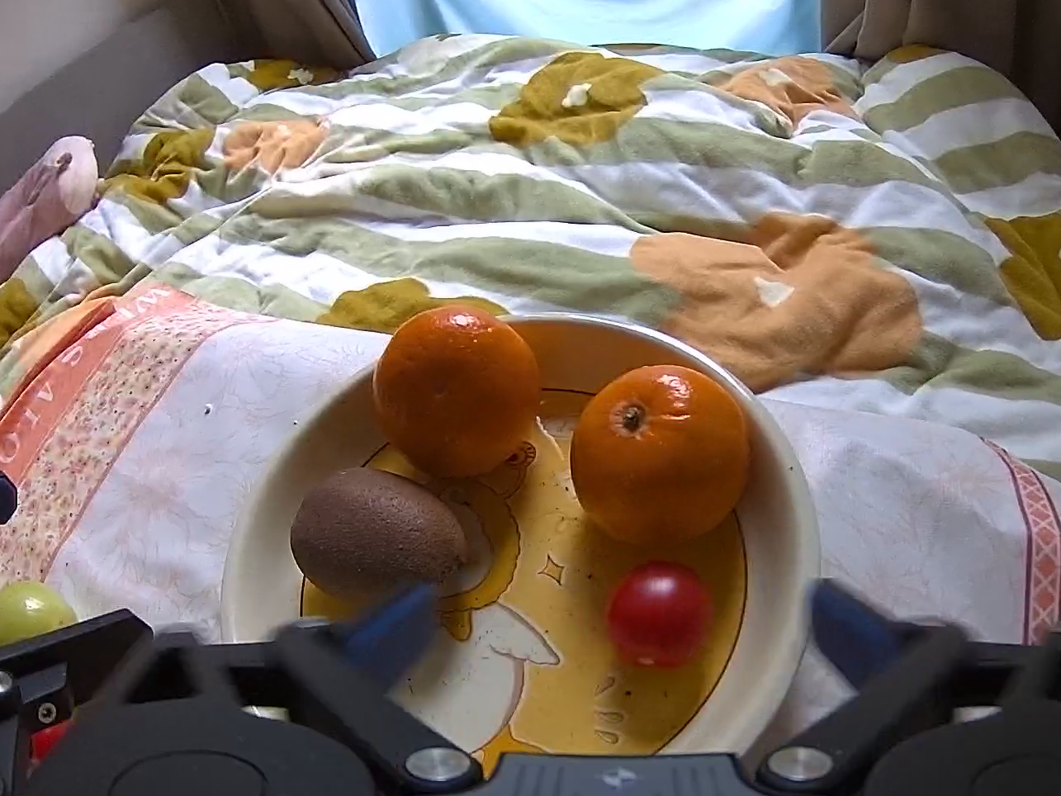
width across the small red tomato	0.031 m.
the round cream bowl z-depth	0.191 m.
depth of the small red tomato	0.170 m.
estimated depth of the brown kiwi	0.183 m.
